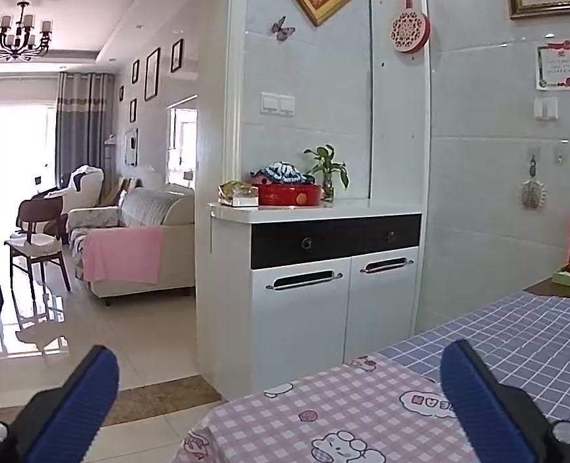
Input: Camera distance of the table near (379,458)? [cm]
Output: 38 cm.
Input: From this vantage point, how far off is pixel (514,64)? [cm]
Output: 135 cm.
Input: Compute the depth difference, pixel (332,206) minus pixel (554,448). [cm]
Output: 157 cm.
